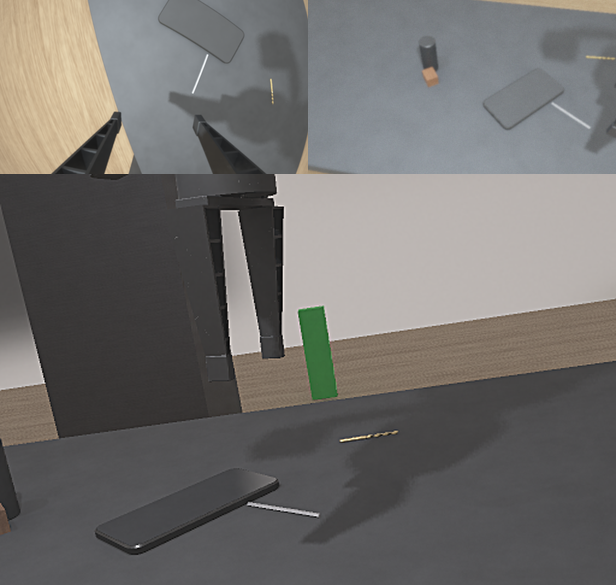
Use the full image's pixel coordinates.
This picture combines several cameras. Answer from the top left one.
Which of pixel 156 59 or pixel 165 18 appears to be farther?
pixel 156 59

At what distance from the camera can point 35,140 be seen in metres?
1.179

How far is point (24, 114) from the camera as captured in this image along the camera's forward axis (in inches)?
44.18

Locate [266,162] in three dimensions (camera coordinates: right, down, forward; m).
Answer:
(0.323, 0.212, 0.330)

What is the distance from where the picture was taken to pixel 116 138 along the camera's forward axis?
1103mm

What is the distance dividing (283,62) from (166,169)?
0.376m

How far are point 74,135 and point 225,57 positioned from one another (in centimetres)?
123.6

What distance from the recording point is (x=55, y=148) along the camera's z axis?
3.860 ft

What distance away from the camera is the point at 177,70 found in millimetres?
289

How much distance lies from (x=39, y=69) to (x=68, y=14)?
49.2 centimetres

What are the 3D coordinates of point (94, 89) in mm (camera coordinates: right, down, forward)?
(-407, 18, 1025)

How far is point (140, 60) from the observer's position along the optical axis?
0.945 ft

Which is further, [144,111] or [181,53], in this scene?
[144,111]

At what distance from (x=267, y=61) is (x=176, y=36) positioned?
206mm

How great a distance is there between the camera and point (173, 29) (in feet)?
0.871

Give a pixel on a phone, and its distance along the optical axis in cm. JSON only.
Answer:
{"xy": [202, 26], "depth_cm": 26.0}

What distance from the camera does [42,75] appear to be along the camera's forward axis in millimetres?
1023
